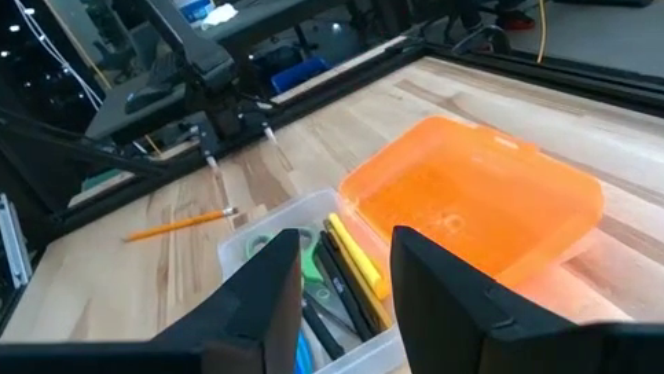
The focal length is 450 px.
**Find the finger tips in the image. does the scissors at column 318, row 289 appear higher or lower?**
Lower

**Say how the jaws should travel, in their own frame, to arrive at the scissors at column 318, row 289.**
Right 0.3 cm, then down 16.9 cm, then forward 21.3 cm

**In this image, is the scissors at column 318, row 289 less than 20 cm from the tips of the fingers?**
No

